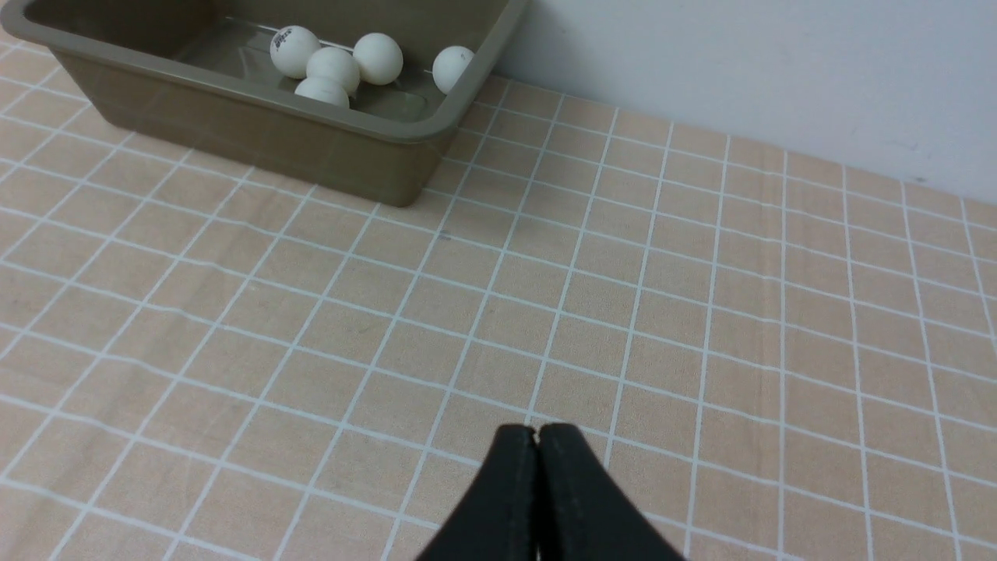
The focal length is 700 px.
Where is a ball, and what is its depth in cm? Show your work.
Pixel: (375, 51)
Edges: (358, 66), (401, 50)
Size in the image = sqrt((401 - 358)**2 + (66 - 50)**2) = 46 px
Physical size ~ 3.6 cm
Depth = focal length * physical size / size in the image = 700 * 3.6 / 46 = 54.8 cm
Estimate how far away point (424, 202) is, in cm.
50.2
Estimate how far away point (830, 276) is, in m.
0.498
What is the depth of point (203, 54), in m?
0.589
